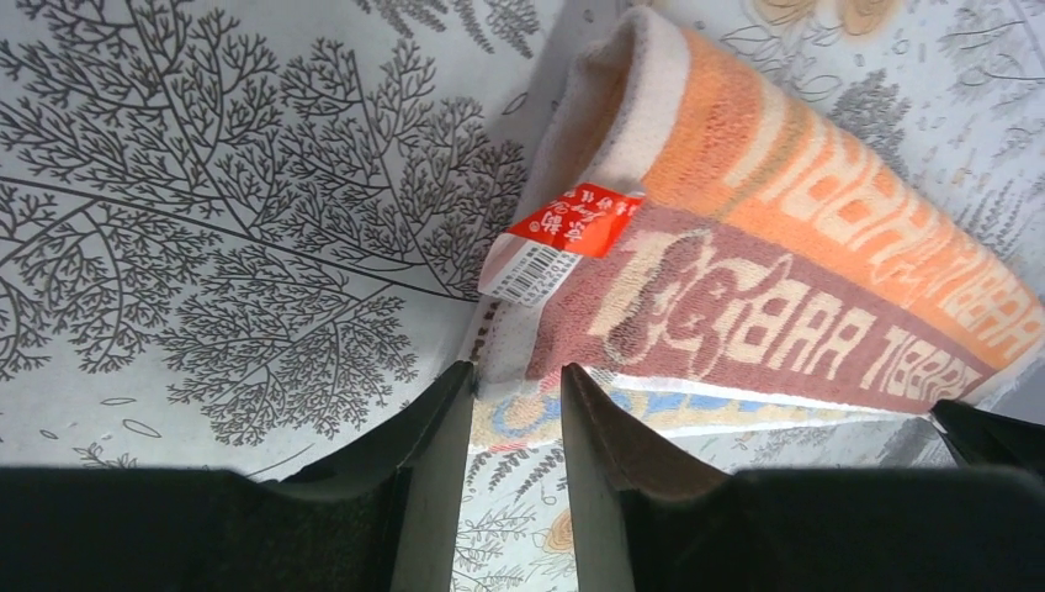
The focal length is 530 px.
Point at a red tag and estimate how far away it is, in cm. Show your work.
Location: (578, 225)
Opposite edges: (565, 251), (583, 184)
Apparent size = sqrt((583 - 565)^2 + (251 - 184)^2) = 69 px
Actual size: about 1.5 cm
Distance = focal length * actual size / apparent size = 530 * 1.5 / 69 = 11.5 cm
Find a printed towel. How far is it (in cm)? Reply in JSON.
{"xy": [792, 289], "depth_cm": 21.8}
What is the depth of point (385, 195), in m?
0.123
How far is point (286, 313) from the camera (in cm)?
12.6
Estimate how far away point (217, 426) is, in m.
0.133
